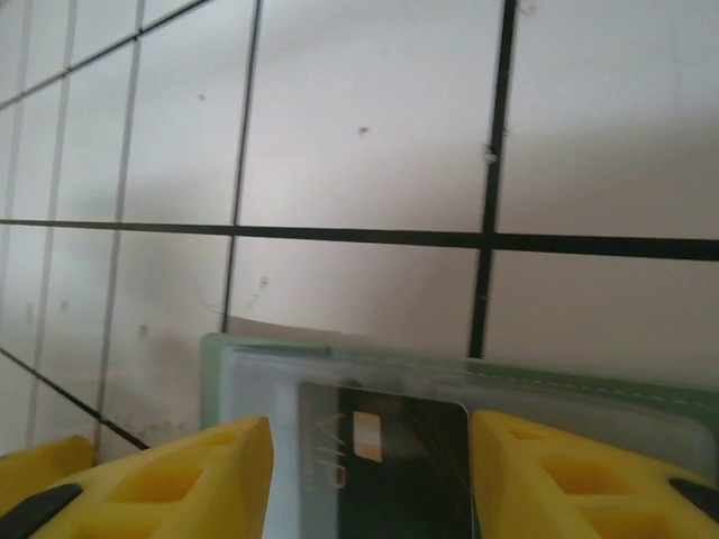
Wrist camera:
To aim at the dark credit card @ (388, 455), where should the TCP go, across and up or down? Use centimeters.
right 0.5 cm; down 2.0 cm

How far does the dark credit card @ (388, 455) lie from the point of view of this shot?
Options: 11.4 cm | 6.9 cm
11.4 cm

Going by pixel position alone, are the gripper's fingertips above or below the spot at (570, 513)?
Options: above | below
above

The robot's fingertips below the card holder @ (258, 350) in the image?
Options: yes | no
yes

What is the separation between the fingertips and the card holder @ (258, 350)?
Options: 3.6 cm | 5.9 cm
5.9 cm

